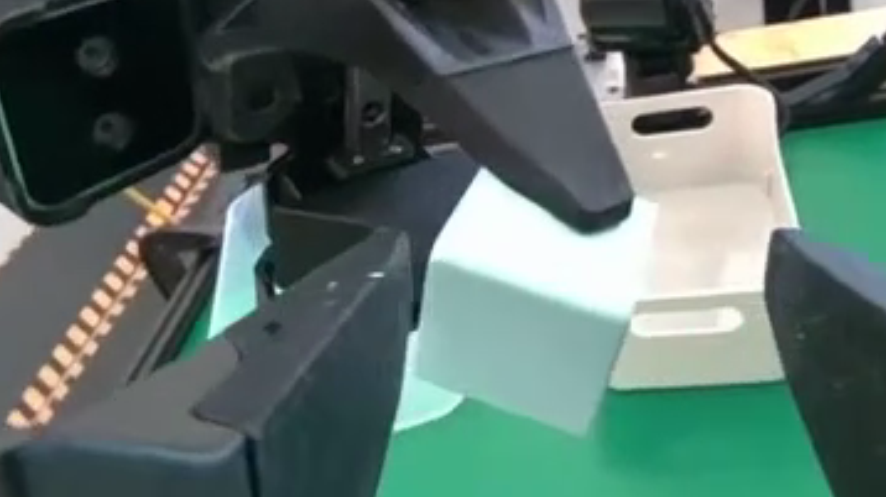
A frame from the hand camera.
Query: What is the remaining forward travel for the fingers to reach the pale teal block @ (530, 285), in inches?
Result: 0.5 in
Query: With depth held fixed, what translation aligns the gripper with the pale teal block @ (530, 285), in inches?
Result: Left 0.3 in; down 0.3 in
